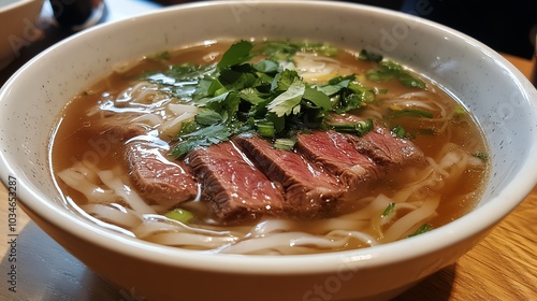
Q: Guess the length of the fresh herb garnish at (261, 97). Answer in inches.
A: 3.6
